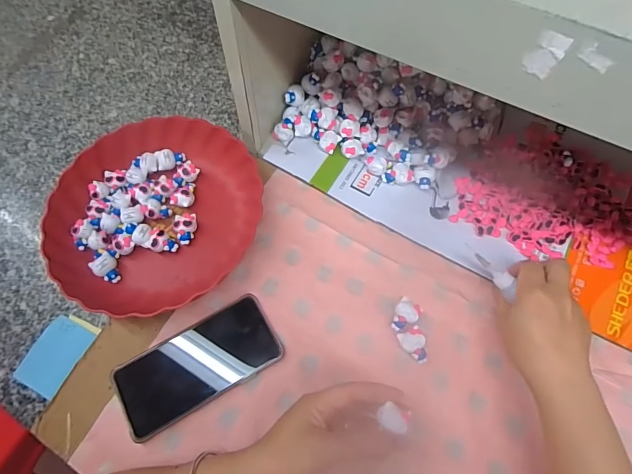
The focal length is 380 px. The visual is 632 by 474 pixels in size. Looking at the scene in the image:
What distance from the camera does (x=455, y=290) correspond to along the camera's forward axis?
0.43 m

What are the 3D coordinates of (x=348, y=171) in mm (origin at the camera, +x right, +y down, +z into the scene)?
(40, -81, 478)

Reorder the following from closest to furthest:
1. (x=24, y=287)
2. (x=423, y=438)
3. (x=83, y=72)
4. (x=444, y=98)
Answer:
(x=423, y=438) → (x=24, y=287) → (x=444, y=98) → (x=83, y=72)

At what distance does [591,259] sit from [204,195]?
45.4 centimetres

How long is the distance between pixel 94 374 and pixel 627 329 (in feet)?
1.81

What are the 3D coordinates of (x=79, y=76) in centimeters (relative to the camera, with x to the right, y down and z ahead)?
(-35.3, -23.9, 55.2)

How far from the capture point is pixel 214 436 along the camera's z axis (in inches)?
14.43

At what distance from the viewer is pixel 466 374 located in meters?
0.40

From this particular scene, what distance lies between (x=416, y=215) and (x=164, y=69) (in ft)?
1.40

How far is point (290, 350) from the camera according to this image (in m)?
0.40

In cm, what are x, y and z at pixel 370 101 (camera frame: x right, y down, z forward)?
(6.3, -15.9, 45.3)

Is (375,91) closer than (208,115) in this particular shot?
Yes

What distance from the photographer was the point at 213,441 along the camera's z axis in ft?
1.20

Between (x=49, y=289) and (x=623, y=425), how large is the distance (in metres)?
0.62

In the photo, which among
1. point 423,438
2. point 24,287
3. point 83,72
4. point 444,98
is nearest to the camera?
point 423,438

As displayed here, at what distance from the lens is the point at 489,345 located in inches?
16.10

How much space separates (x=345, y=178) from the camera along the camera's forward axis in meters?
0.47

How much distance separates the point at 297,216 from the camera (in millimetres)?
470

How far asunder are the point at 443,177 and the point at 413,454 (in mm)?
310

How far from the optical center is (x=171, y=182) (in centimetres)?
46.9

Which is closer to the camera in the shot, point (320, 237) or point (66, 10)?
point (320, 237)

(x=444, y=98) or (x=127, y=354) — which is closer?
(x=127, y=354)

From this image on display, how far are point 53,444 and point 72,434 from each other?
18 mm
